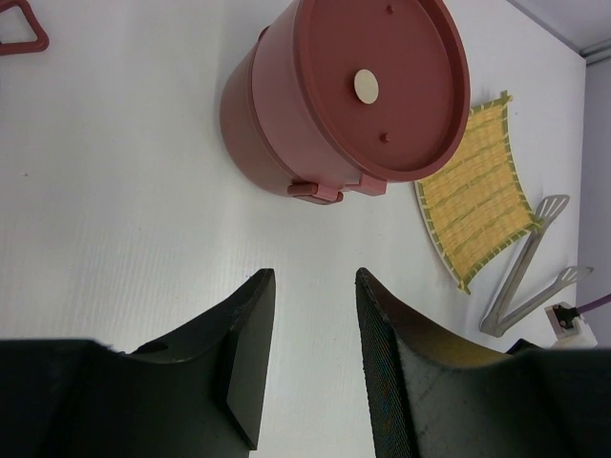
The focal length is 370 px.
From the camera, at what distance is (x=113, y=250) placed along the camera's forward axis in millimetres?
300

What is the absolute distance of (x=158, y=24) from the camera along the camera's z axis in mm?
319

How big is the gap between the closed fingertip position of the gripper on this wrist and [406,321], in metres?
0.062

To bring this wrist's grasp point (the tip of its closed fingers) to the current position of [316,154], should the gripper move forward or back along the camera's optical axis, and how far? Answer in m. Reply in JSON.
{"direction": "forward", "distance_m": 0.084}

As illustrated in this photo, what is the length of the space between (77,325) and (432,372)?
0.313m

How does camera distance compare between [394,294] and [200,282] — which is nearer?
[200,282]

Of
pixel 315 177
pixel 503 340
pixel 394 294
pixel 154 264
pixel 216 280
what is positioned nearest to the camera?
pixel 315 177

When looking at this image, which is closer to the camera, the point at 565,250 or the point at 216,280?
the point at 216,280

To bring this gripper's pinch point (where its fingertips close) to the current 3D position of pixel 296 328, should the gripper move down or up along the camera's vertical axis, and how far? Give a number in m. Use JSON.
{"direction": "down", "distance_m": 0.083}

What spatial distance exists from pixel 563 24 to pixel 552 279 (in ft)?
1.481

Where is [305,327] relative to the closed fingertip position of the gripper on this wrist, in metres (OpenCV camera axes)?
(-0.007, 0.083, 0.239)

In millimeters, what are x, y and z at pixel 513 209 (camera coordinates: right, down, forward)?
(311, -31, 568)

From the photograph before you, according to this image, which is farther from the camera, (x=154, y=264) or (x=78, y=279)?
(x=154, y=264)

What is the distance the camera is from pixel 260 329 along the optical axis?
0.370 ft

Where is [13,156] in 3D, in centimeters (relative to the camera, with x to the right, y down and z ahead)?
(-21.6, -5.3, 26.8)

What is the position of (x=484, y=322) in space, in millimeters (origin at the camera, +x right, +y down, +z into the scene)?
(252, 136, 537)

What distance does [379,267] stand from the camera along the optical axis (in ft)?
1.446

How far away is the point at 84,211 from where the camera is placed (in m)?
0.290

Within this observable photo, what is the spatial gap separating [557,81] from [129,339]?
777 millimetres

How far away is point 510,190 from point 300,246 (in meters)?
0.373

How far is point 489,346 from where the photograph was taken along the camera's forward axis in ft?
1.792

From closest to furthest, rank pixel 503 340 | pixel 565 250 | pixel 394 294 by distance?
pixel 394 294 < pixel 503 340 < pixel 565 250

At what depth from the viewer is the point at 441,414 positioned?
0.055m

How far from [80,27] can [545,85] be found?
0.693 meters

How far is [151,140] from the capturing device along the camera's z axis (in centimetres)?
31.6

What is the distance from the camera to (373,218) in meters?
0.438

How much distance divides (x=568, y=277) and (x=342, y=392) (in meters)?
0.484
